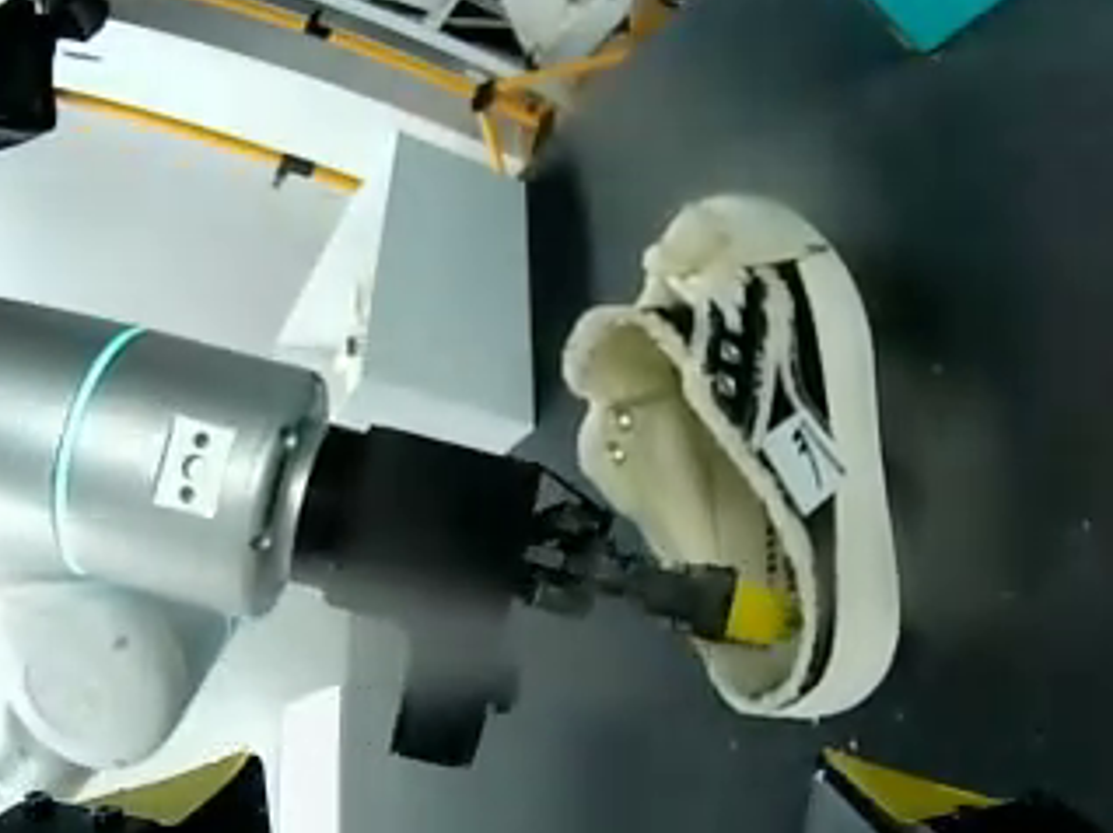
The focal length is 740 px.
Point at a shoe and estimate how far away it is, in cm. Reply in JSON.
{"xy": [729, 432], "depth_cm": 26.4}
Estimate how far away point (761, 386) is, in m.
0.279
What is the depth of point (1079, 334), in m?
0.219
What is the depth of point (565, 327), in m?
0.555
